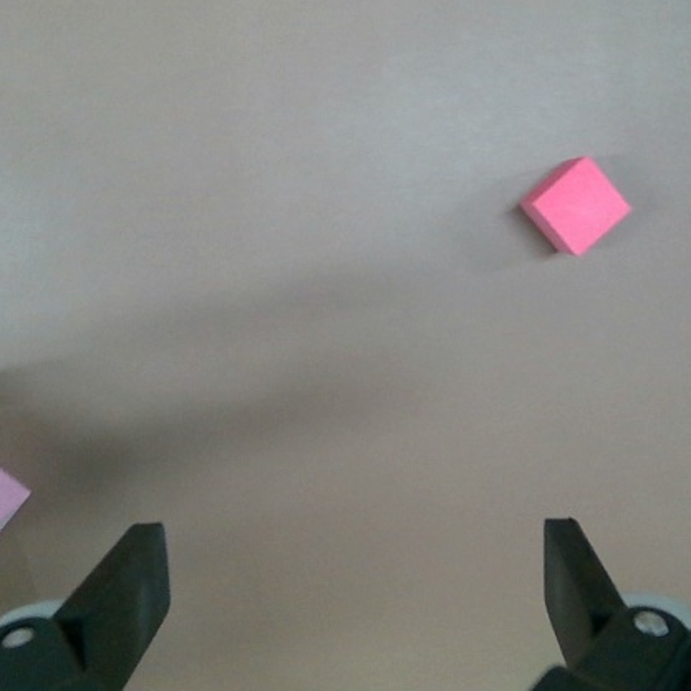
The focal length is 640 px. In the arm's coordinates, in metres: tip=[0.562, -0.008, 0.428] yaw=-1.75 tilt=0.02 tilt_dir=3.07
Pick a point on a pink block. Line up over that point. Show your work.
Pink block: pixel (574, 206)
Going straight down, the gripper lands at: (382, 294)
Error right in the image ≈ 0.161 m
Error up in the image ≈ 0.080 m
Image right, in the arm's axes = (cos(yaw), sin(yaw)) = (cos(-1.75), sin(-1.75)) = (-0.178, -0.984)
Image up, in the arm's axes = (-sin(yaw), cos(yaw)) = (0.984, -0.178)
Move = error right · image right + error up · image up = 0.161 · (-0.178, -0.984) + 0.080 · (0.984, -0.178) = (0.050, -0.173) m
Goal = tip + move = (0.562, -0.008) + (0.050, -0.173) = (0.612, -0.181) m
Distance to move = √(0.050² + (-0.173)²) = 0.180 m
Lined up before the move (within 0.02 m)? 0.180 ≥ 0.02, so no
